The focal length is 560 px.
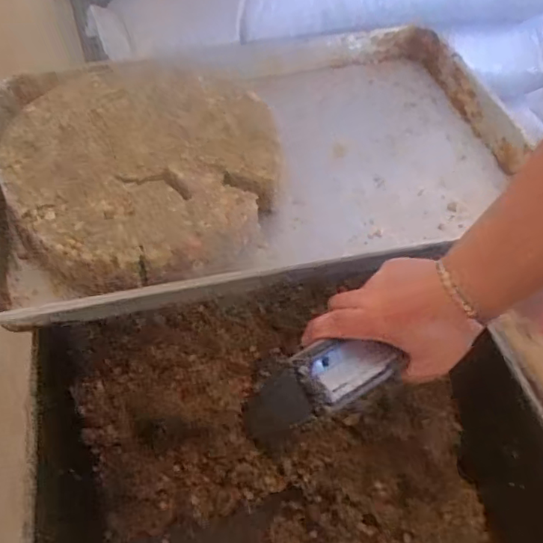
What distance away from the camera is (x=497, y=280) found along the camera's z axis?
40.8 cm

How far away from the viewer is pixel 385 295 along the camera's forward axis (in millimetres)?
484

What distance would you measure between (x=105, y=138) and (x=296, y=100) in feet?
0.878

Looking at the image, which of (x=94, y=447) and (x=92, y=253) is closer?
(x=92, y=253)

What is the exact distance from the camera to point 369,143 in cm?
72.8

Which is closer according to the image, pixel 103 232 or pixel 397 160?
pixel 103 232

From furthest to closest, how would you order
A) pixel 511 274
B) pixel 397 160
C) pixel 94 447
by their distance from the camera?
pixel 397 160
pixel 94 447
pixel 511 274

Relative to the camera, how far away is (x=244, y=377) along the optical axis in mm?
612

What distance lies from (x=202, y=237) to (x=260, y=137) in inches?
7.01

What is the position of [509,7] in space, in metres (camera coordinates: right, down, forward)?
(0.372, -0.412, 0.897)

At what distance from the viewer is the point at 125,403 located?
0.610m

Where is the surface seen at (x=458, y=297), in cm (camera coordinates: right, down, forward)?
(15.2, 2.1, 45.3)

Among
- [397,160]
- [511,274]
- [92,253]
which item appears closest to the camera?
[511,274]

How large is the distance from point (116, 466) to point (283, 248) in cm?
30.2

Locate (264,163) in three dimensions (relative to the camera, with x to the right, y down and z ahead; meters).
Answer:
(-0.008, -0.117, 0.614)

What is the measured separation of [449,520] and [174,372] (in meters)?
0.335

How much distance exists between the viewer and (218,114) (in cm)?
67.5

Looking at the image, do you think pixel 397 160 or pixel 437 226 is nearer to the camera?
pixel 437 226

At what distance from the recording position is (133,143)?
2.059 ft

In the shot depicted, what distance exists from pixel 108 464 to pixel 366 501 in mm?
287

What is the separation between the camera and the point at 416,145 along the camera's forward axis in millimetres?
723

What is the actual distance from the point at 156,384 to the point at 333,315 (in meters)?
0.240

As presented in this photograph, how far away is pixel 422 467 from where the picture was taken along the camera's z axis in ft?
2.011
